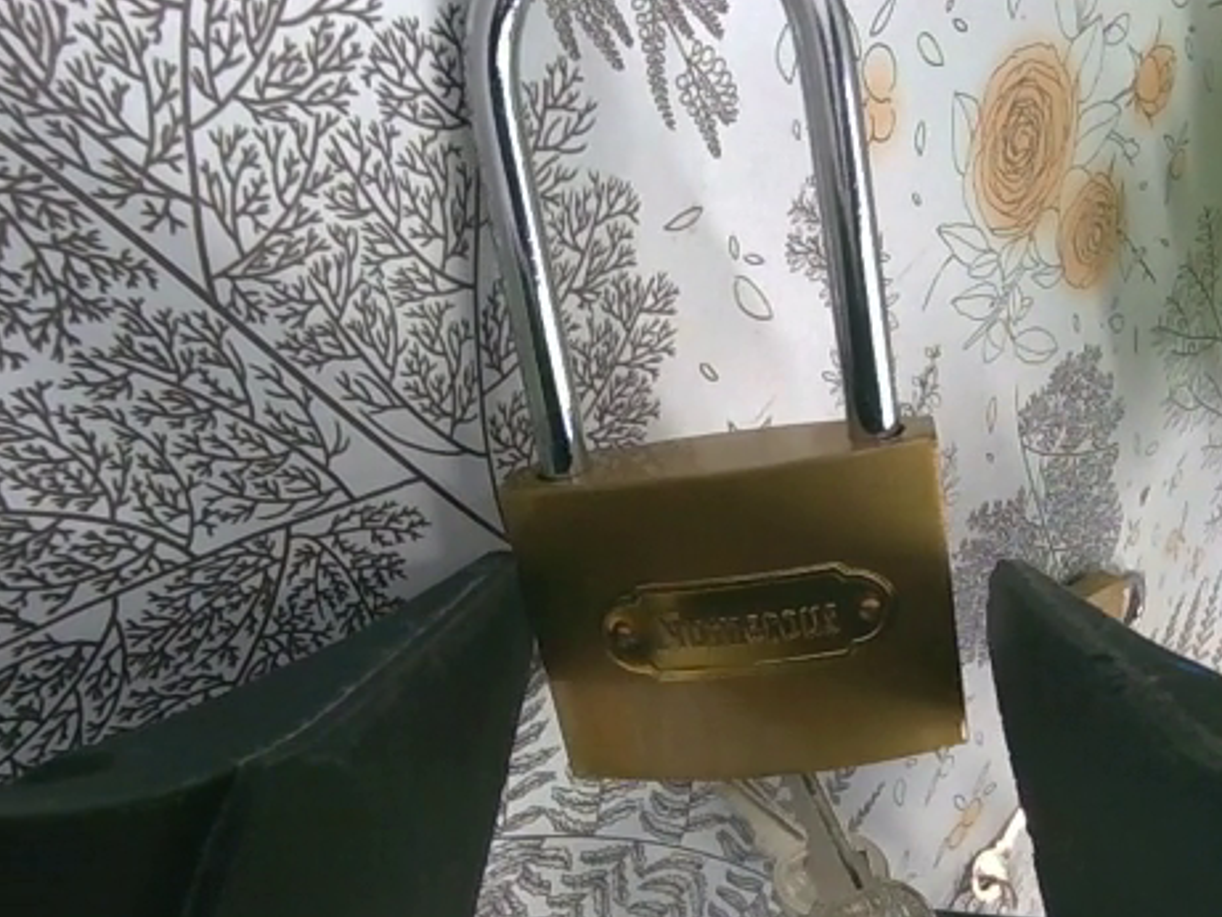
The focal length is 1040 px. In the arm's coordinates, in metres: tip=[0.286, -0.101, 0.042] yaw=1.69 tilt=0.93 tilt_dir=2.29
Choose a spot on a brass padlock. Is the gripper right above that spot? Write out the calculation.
Brass padlock: pixel (740, 600)
Going straight down, the gripper lands at: (754, 583)
Error right in the picture ≈ -0.011 m
Error up in the picture ≈ 0.006 m
Picture right, in the arm's axes = (cos(yaw), sin(yaw)) = (cos(1.69), sin(1.69)) = (-0.119, 0.993)
Picture up, in the arm's axes = (-sin(yaw), cos(yaw)) = (-0.993, -0.119)
Move = error right × picture right + error up × picture up = -0.011 × (-0.119, 0.993) + 0.006 × (-0.993, -0.119) = (-0.005, -0.012) m
Goal = tip + move = (0.286, -0.101) + (-0.005, -0.012) = (0.281, -0.113) m
Length of the move = √((-0.005)² + (-0.012)²) = 0.013 m
Lined up (within 0.02 m)? 0.013 < 0.02, so yes
